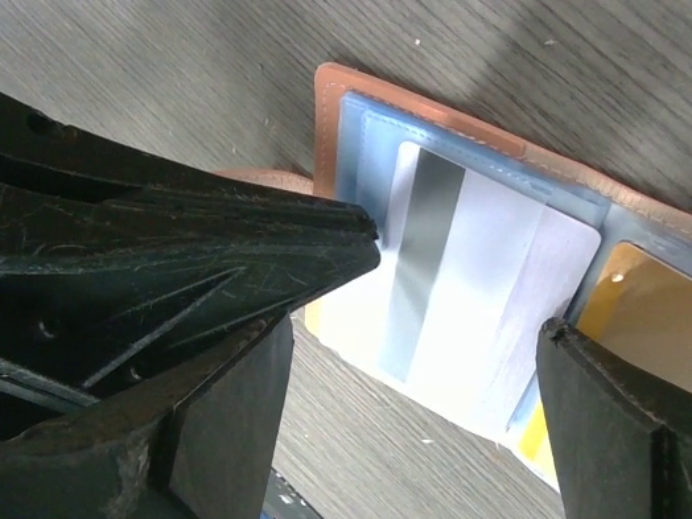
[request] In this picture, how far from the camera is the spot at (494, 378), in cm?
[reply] Somewhere near 16.1 cm.
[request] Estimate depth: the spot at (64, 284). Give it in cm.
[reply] Approximately 12.9 cm.
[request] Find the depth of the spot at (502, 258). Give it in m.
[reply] Roughly 0.139 m from the viewpoint.
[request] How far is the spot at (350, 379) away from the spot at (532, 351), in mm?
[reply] About 95 mm.
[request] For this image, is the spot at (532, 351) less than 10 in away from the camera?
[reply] Yep
